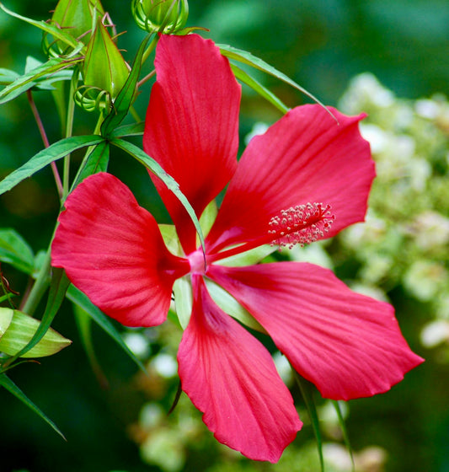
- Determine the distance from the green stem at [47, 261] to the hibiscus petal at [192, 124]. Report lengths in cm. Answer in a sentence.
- Going straight from the green stem at [47, 261] to the hibiscus petal at [192, 124] covers 8 cm.
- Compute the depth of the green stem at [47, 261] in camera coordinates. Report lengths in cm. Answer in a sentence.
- As far as I can tell, the green stem at [47, 261] is 38 cm from the camera.
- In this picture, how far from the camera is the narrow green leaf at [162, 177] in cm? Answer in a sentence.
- The narrow green leaf at [162, 177] sits 33 cm from the camera.
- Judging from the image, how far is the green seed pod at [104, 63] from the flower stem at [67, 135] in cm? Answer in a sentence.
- The green seed pod at [104, 63] and the flower stem at [67, 135] are 5 cm apart.
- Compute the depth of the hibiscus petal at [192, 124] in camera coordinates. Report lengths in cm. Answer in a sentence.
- The hibiscus petal at [192, 124] lies at roughly 38 cm from the camera.
